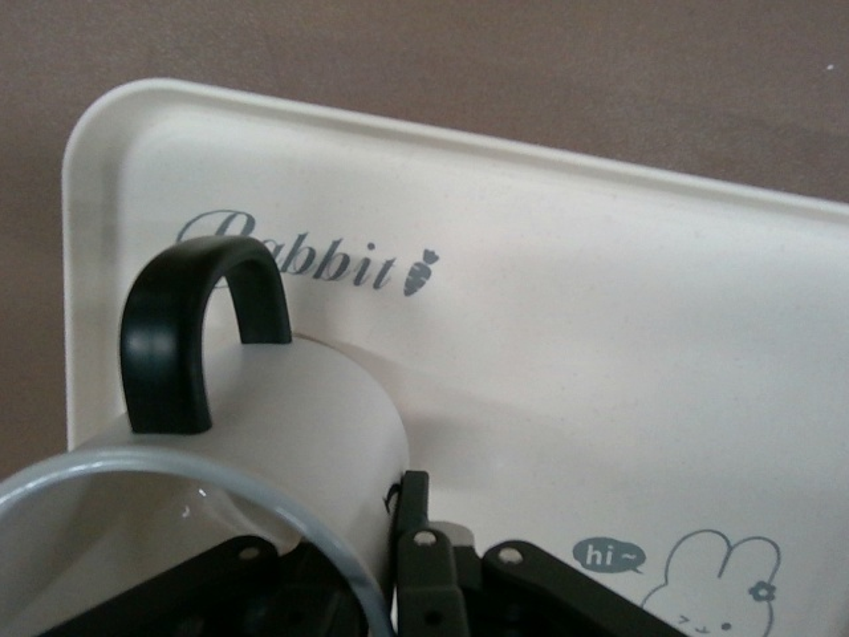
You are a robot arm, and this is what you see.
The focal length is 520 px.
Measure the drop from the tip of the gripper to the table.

28 mm

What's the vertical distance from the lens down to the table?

170 mm

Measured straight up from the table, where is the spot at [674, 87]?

0 mm

